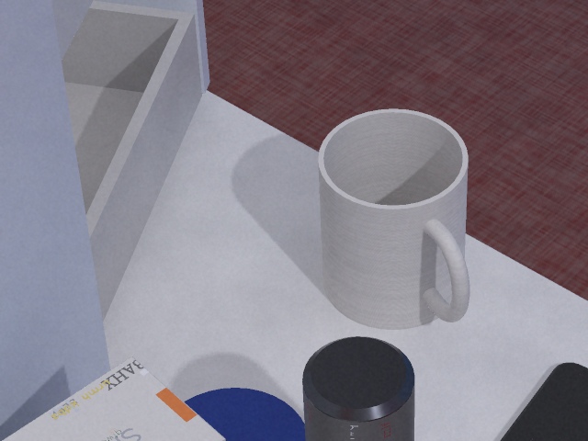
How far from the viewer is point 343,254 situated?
105.3 centimetres

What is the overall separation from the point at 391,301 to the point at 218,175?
17.3cm

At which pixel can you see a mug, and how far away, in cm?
[397, 243], 103.0 cm

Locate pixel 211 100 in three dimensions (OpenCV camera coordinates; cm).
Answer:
(-5.4, -7.9, 123.3)

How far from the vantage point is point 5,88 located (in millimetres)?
816

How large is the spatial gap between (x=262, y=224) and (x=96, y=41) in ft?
0.546

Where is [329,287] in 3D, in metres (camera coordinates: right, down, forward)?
(0.021, 0.039, 1.089)

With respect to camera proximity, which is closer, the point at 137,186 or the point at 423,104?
the point at 137,186

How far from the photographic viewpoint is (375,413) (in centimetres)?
86.3

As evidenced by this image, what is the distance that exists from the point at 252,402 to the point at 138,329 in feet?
0.300

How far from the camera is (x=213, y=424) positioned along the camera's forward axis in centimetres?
102.8

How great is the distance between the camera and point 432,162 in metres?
1.086

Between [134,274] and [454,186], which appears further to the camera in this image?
[134,274]

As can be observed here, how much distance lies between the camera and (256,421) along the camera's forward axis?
40.48 inches

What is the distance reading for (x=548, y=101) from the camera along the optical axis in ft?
8.259

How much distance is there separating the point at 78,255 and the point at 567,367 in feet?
0.936

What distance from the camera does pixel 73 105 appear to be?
121.2 cm

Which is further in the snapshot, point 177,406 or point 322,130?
point 322,130
